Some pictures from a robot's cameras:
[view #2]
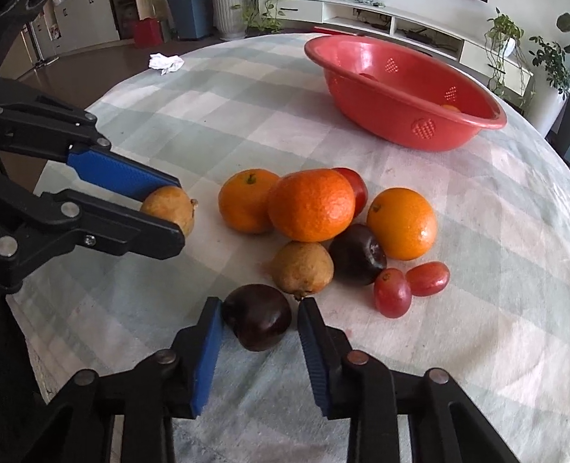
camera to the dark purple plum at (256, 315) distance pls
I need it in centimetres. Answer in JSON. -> {"estimate_cm": 10.6}
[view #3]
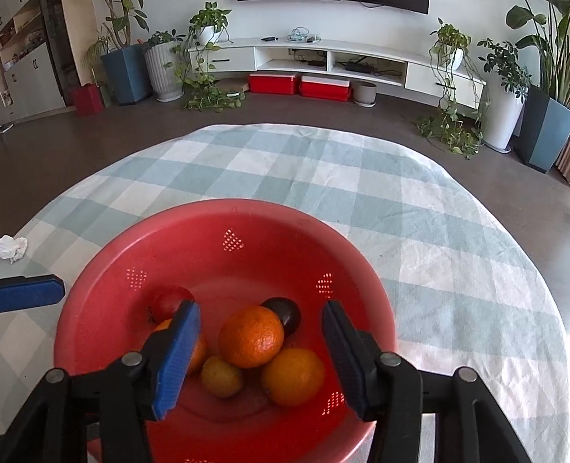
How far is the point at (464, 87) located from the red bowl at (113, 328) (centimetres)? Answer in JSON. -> {"estimate_cm": 193.5}
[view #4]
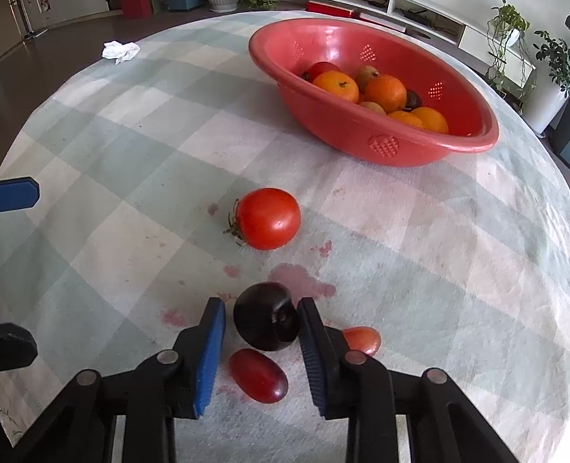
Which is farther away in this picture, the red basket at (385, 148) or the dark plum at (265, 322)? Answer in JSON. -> {"estimate": "red basket"}
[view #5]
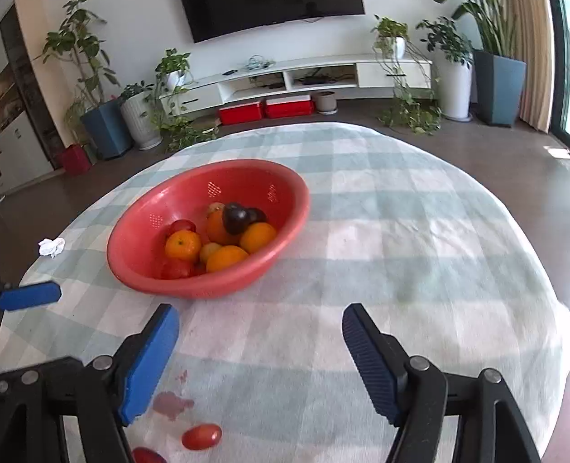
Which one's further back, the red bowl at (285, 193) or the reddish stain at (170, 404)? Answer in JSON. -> {"estimate": "red bowl"}
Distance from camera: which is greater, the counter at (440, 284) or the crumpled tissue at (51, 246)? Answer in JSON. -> {"estimate": "crumpled tissue"}
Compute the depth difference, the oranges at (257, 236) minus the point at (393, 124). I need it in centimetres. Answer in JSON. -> {"estimate_cm": -142.9}
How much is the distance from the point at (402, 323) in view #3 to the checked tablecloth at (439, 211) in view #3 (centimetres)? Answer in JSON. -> {"estimate_cm": 15.7}
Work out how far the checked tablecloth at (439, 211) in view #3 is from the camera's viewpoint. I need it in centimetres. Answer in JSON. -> {"estimate_cm": 28.3}
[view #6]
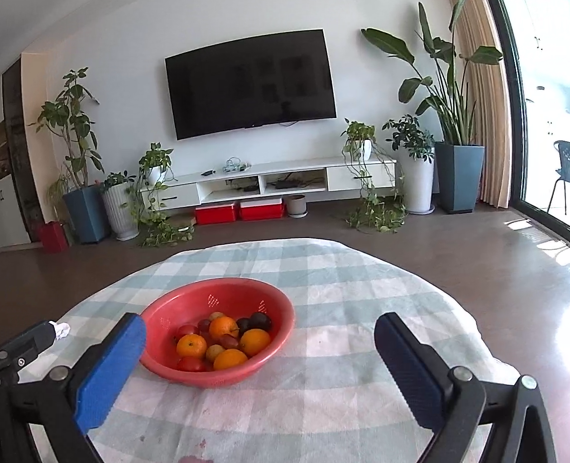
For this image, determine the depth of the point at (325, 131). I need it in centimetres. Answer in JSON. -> {"estimate_cm": 221.8}
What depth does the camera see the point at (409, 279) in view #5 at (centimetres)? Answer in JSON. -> {"estimate_cm": 21.8}
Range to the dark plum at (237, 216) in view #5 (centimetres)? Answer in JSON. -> {"estimate_cm": 24.1}
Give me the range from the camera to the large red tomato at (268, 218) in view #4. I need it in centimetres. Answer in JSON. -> {"estimate_cm": 12.8}
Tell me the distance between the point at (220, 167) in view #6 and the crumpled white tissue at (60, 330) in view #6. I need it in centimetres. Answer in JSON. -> {"estimate_cm": 215.4}
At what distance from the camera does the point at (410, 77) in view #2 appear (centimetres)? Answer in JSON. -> {"estimate_cm": 27.0}
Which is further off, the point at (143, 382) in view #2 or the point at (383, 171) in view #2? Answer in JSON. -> {"estimate": "point at (383, 171) in view #2"}
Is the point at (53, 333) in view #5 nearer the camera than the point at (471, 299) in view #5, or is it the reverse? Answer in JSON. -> {"estimate": "point at (471, 299) in view #5"}
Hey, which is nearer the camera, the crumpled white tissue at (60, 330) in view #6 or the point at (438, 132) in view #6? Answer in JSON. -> {"estimate": "crumpled white tissue at (60, 330) in view #6"}
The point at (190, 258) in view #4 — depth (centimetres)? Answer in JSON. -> {"estimate_cm": 14.1}
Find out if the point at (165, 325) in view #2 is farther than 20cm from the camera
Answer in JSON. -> {"estimate": false}
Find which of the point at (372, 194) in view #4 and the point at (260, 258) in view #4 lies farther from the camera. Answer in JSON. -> {"estimate": "point at (372, 194) in view #4"}
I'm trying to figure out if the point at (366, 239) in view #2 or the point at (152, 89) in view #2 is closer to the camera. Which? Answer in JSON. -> {"estimate": "point at (366, 239) in view #2"}
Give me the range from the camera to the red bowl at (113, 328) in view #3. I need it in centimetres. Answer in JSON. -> {"estimate_cm": 15.5}
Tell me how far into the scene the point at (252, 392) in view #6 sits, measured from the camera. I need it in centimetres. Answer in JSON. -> {"estimate_cm": 26.4}
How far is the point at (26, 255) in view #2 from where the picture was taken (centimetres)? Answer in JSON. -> {"estimate_cm": 5.4}
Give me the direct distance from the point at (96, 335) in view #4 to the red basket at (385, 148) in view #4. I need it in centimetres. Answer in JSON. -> {"estimate_cm": 19.1}
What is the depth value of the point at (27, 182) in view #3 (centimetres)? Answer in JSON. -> {"estimate_cm": 133.6}
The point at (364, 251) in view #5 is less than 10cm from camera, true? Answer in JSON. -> {"estimate": false}
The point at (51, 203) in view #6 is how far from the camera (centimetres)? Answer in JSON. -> {"estimate_cm": 226.7}
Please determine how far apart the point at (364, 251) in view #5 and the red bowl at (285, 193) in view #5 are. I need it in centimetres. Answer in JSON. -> {"estimate_cm": 9.4}
